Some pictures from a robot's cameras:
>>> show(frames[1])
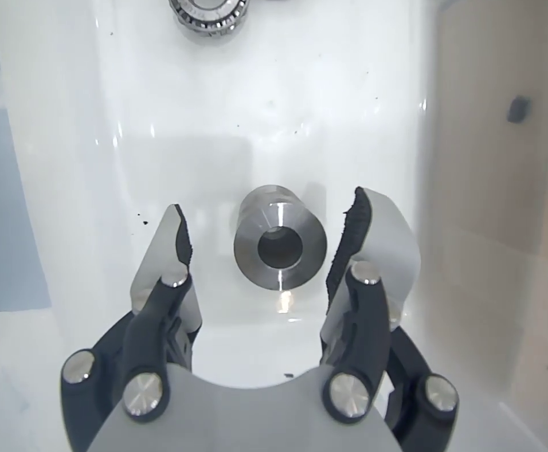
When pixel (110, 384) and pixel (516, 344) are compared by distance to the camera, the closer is pixel (110, 384).
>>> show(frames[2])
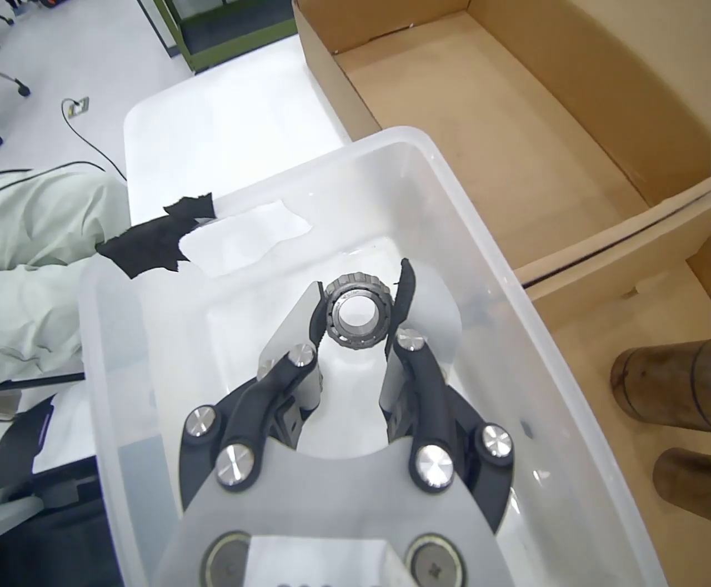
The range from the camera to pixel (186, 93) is 30.1 centimeters.
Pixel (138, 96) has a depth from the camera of 120.7 centimeters.
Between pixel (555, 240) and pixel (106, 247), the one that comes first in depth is pixel (106, 247).
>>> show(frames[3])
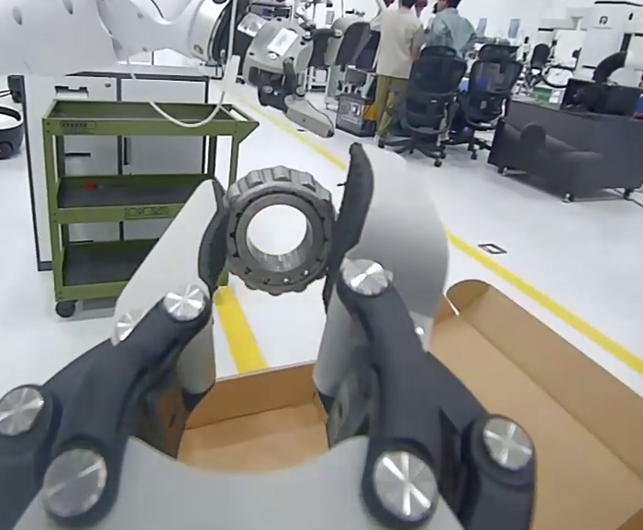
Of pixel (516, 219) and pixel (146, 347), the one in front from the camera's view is pixel (146, 347).
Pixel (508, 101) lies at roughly 336.8 centimeters from the camera.
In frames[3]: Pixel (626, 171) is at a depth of 319.2 centimeters.
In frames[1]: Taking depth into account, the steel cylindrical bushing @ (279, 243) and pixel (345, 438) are 6.9 centimeters apart.
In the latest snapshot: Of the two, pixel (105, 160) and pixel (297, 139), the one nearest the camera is pixel (105, 160).
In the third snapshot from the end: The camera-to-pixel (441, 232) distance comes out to 14.8 centimeters.
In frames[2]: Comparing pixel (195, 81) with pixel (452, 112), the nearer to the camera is pixel (452, 112).
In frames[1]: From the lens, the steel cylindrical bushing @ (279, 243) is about 11.3 centimeters away.
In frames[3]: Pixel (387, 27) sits 357.8 centimeters from the camera.
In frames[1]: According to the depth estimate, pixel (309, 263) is 11.4 centimeters from the camera.
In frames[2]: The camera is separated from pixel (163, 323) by 18.3 centimeters.
